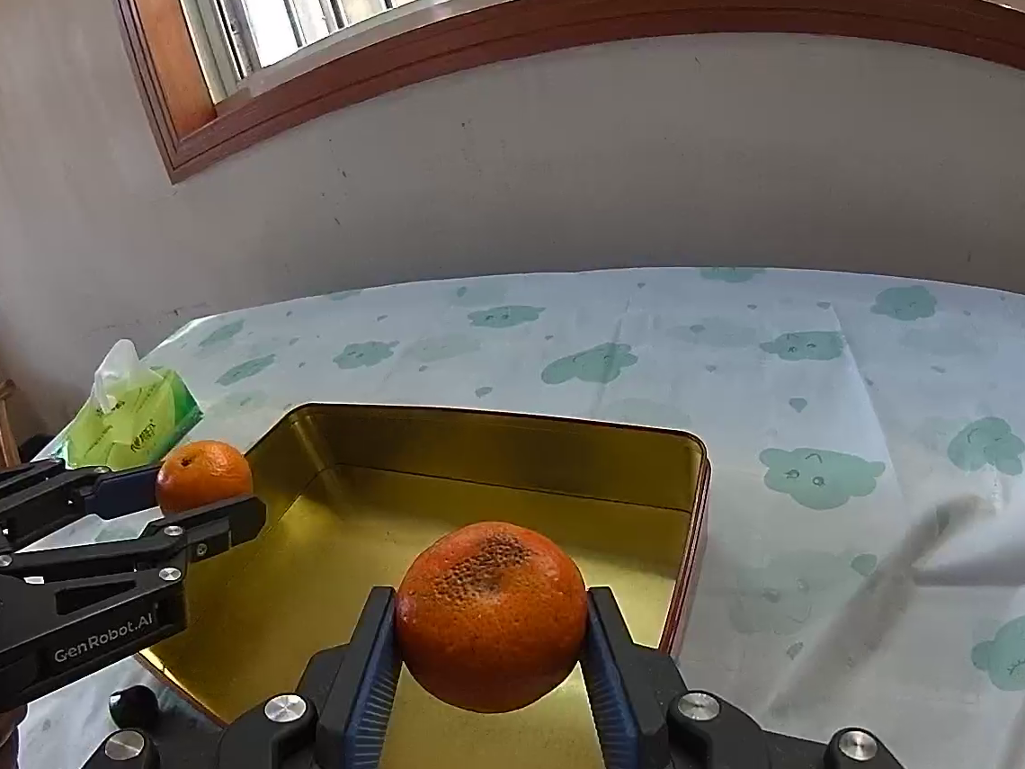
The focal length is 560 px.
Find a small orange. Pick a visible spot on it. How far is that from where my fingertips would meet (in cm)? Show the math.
Where the fingertips would meet: pixel (495, 614), depth ≈ 12.9 cm
Small orange: pixel (491, 611), depth ≈ 10.3 cm
Forward = object depth − fingertip depth = 10.3 − 12.9 = -2.6 cm
Right of the fingertips ≈ -0.1 cm
Down from the fingertips ≈ -0.8 cm
Distance = √(forward² + right² + down²) = √((-2.6)² + (-0.1)² + (-0.8)²) = 2.7 cm
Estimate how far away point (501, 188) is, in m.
0.587
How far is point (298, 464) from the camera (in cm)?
32.6
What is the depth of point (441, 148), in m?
0.579
